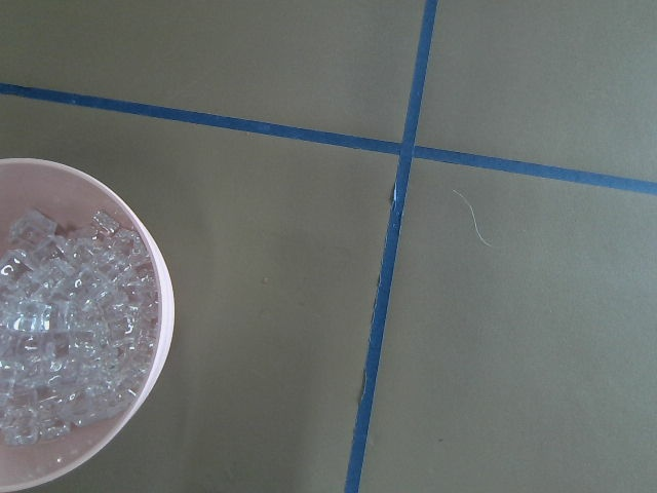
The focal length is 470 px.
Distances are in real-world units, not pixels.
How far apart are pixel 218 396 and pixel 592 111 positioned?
0.382m

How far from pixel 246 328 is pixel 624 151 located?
1.109ft

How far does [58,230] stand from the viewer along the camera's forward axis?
359 millimetres

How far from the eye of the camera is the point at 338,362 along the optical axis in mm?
371

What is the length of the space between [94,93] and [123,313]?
7.91 inches

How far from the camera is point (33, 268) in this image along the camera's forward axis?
342 mm

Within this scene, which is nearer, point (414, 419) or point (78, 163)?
point (414, 419)

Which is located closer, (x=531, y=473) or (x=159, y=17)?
(x=531, y=473)

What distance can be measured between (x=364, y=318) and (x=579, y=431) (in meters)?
0.182

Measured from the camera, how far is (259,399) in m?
0.369

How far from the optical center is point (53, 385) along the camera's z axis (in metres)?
0.336

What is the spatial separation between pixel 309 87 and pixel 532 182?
0.658 feet

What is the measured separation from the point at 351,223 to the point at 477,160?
0.381ft

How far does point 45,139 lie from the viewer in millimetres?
407

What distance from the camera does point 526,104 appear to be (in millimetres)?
395

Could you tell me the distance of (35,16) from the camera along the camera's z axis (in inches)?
16.69

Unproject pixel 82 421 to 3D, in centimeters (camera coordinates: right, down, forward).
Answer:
(-17.6, 12.6, 33.8)

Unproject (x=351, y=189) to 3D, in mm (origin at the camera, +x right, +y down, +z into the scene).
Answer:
(18, -46, 391)

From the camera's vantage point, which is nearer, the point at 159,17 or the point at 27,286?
the point at 27,286

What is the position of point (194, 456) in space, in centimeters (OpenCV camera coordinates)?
(-10.4, 16.3, 36.5)

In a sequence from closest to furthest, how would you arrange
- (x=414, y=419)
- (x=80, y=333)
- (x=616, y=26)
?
(x=80, y=333), (x=414, y=419), (x=616, y=26)

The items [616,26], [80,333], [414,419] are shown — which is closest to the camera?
[80,333]

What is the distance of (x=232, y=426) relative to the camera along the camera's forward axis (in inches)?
14.45
